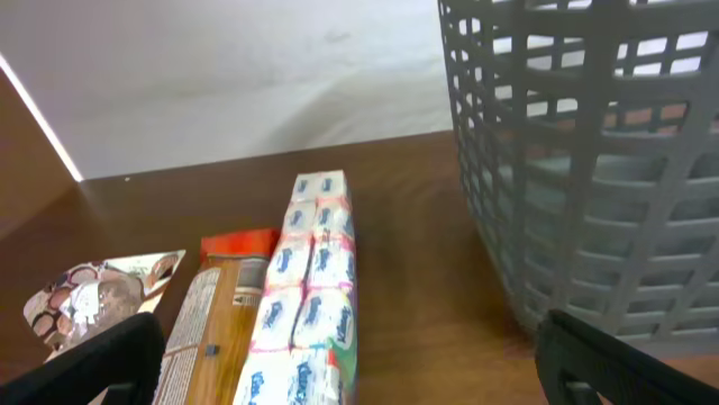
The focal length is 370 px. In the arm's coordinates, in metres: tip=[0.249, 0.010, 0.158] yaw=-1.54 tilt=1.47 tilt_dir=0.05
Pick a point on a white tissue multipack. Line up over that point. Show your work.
White tissue multipack: pixel (309, 304)
Going straight down, the gripper lands: below the image
Offset right in the image ≈ -0.049 m
Offset up in the image ≈ 0.108 m
Image right, in the arm's axes = (cos(yaw), sin(yaw)) = (cos(-1.54), sin(-1.54)) = (0.031, -1.000)
Image up, in the arm's axes = (-sin(yaw), cos(yaw)) = (1.000, 0.031)
Move = offset right * image right + offset up * image up = -0.049 * (0.031, -1.000) + 0.108 * (1.000, 0.031) = (0.106, 0.052) m
New position = tip + move = (0.249, 0.010) + (0.106, 0.052) = (0.355, 0.062) m
Length of the move = sqrt(0.106^2 + 0.052^2) = 0.118 m
Lined up already (within 0.02 m)? 0.118 >= 0.02, so no
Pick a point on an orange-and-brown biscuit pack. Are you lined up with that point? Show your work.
Orange-and-brown biscuit pack: pixel (208, 327)
Going straight down, the gripper lands: below the image
Offset right in the image ≈ -0.137 m
Offset up in the image ≈ 0.122 m
Image right, in the arm's axes = (cos(yaw), sin(yaw)) = (cos(-1.54), sin(-1.54)) = (0.031, -1.000)
Image up, in the arm's axes = (-sin(yaw), cos(yaw)) = (1.000, 0.031)
Move = offset right * image right + offset up * image up = -0.137 * (0.031, -1.000) + 0.122 * (1.000, 0.031) = (0.118, 0.141) m
New position = tip + move = (0.249, 0.010) + (0.118, 0.141) = (0.367, 0.151) m
Length of the move = sqrt(0.118^2 + 0.141^2) = 0.184 m
Lined up (within 0.02 m)? 0.184 >= 0.02, so no
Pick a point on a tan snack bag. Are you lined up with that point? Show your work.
Tan snack bag: pixel (96, 295)
Going straight down, the gripper lands: below the image
Offset right in the image ≈ -0.246 m
Offset up in the image ≈ 0.157 m
Image right, in the arm's axes = (cos(yaw), sin(yaw)) = (cos(-1.54), sin(-1.54)) = (0.031, -1.000)
Image up, in the arm's axes = (-sin(yaw), cos(yaw)) = (1.000, 0.031)
Move = offset right * image right + offset up * image up = -0.246 * (0.031, -1.000) + 0.157 * (1.000, 0.031) = (0.149, 0.251) m
New position = tip + move = (0.249, 0.010) + (0.149, 0.251) = (0.398, 0.261) m
Length of the move = sqrt(0.149^2 + 0.251^2) = 0.292 m
Lined up (within 0.02 m)? 0.292 >= 0.02, so no
